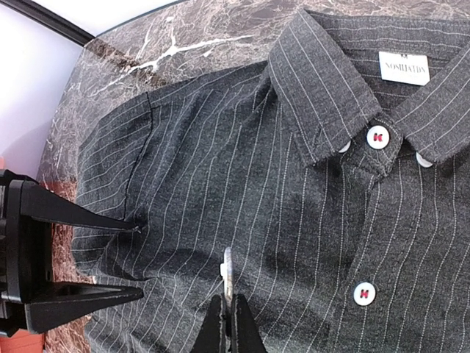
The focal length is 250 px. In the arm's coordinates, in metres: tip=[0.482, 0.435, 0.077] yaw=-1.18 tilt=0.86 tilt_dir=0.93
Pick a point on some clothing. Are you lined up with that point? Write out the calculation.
Clothing: pixel (224, 158)
Going straight down, the gripper lands at: (265, 290)
Offset right in the picture ≈ -0.027 m
Offset up in the picture ≈ 0.078 m
Picture right, in the arm's axes = (cos(yaw), sin(yaw)) = (cos(-1.18), sin(-1.18)) = (0.381, -0.925)
Picture up, in the arm's axes = (-sin(yaw), cos(yaw)) = (0.925, 0.381)
Move = offset right × picture right + offset up × picture up = -0.027 × (0.381, -0.925) + 0.078 × (0.925, 0.381) = (0.062, 0.055) m
Target = tip + move = (0.482, 0.435) + (0.062, 0.055) = (0.544, 0.490) m
Distance to move = √(0.062² + 0.055²) = 0.083 m
Lined up (within 0.02 m)? 0.083 ≥ 0.02, so no
